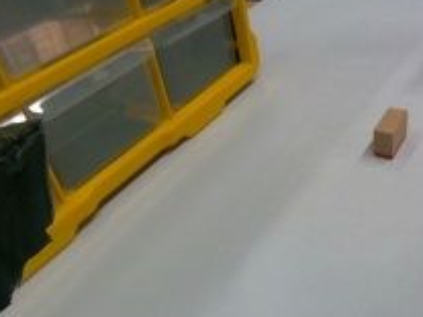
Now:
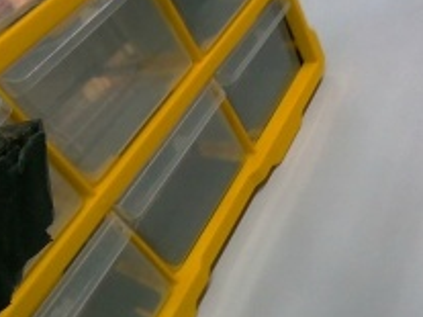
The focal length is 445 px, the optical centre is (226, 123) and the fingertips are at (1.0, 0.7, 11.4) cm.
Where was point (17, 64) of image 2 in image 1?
out of view
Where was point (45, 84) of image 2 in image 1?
out of view
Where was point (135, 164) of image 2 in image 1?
[54, 78]
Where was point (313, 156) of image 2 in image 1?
[222, 137]
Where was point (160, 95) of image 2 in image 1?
[95, 33]
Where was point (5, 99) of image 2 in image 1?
out of view
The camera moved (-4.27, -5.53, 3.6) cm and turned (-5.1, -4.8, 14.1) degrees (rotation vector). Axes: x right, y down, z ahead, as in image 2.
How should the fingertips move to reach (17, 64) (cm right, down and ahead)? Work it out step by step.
Same point in image 1: out of view, so can't triangulate
Depth by eye ~ 21.0 cm
Right of the camera = (x - centre x) * depth / focal length = (17 - 226) * 21.0 / 445 = -9.9 cm
Down from the camera = (y - centre y) * depth / focal length = (64 - 123) * 21.0 / 445 = -2.8 cm
From the fingertips = (right, down, depth) - fingertips = (-9.9, -2.8, 21.0) - (1.0, 0.7, 11.4) = (-10.9, -3.5, 9.6) cm
Between the fingers? no
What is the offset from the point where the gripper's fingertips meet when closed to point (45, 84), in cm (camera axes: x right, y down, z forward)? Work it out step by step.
Same point in image 1: out of view, so can't triangulate
Depth by eye ~ 23.0 cm
Right of the camera = (x - centre x) * depth / focal length = (45 - 226) * 23.0 / 445 = -9.4 cm
Down from the camera = (y - centre y) * depth / focal length = (84 - 123) * 23.0 / 445 = -2.0 cm
From the fingertips = (right, down, depth) - fingertips = (-9.4, -2.0, 23.0) - (1.0, 0.7, 11.4) = (-10.4, -2.7, 11.6) cm
Between the fingers? no
